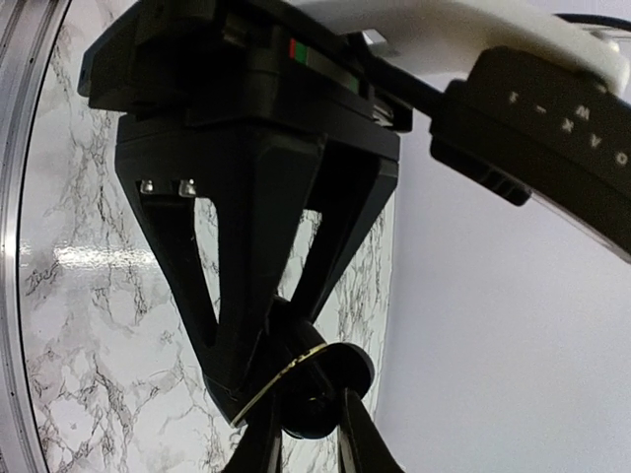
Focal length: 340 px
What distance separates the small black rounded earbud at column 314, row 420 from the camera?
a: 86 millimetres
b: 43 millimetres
a

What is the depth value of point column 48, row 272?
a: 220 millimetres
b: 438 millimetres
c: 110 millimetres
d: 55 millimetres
a

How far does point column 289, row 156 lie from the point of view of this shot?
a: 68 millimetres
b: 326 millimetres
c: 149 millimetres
a

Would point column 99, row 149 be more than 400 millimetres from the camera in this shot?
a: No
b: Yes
a

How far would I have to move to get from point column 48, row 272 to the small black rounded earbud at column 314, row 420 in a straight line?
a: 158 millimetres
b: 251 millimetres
b

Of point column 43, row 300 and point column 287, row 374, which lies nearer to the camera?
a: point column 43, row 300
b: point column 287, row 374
b

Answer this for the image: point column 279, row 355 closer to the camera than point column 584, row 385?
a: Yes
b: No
a

